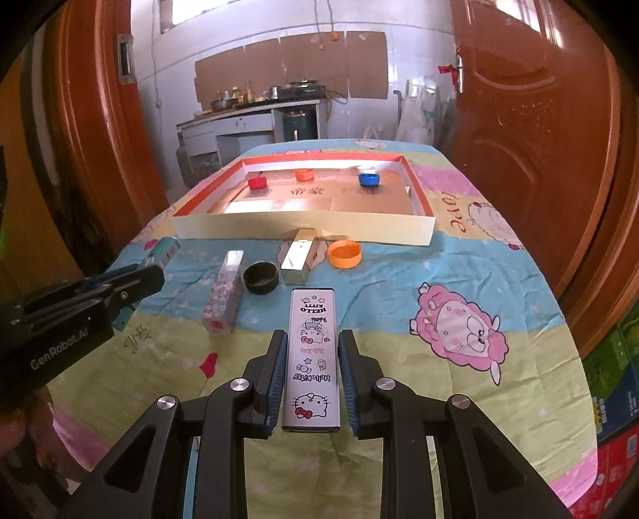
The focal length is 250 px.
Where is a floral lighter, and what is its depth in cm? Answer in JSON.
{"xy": [223, 297], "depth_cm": 17.7}
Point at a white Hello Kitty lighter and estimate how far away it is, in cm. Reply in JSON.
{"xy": [313, 354], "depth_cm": 11.3}
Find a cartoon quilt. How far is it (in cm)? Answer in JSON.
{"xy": [459, 331], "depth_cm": 15.4}
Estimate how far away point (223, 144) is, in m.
1.73
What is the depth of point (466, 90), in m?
0.64
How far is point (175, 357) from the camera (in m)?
0.16
